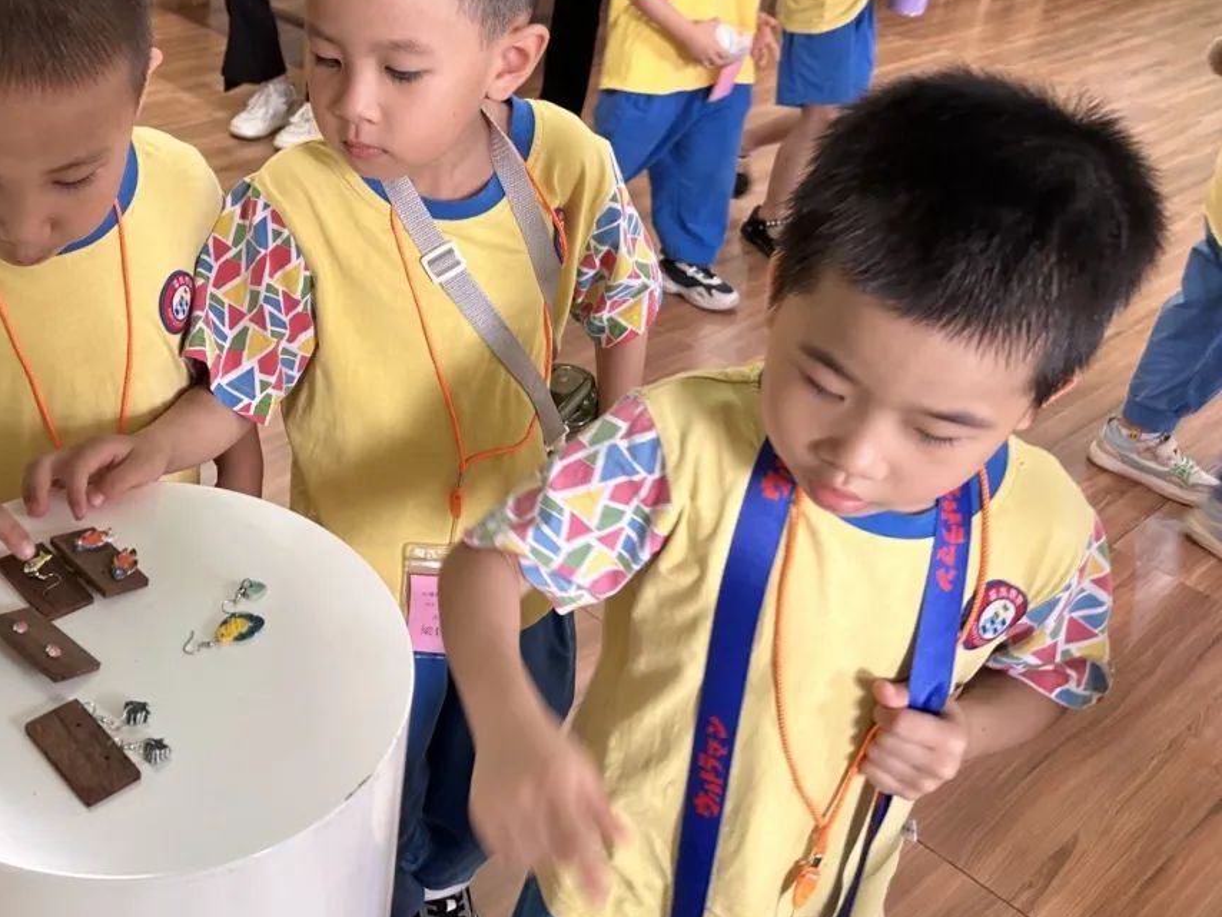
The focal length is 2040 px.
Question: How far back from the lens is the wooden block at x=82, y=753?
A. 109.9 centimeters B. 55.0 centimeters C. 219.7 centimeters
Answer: A. 109.9 centimeters

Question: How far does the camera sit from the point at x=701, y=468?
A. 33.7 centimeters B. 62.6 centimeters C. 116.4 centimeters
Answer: C. 116.4 centimeters

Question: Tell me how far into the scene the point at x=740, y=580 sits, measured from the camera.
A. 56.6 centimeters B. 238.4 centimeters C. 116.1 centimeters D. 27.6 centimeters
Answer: C. 116.1 centimeters

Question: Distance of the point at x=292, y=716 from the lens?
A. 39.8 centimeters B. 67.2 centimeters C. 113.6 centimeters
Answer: C. 113.6 centimeters

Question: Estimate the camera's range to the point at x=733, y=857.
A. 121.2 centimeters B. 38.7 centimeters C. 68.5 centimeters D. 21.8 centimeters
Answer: A. 121.2 centimeters

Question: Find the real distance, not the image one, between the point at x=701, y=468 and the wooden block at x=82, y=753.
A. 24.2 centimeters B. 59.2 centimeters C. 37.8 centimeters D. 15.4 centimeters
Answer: C. 37.8 centimeters

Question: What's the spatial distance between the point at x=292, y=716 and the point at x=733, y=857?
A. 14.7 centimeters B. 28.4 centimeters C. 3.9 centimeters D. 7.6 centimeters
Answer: B. 28.4 centimeters

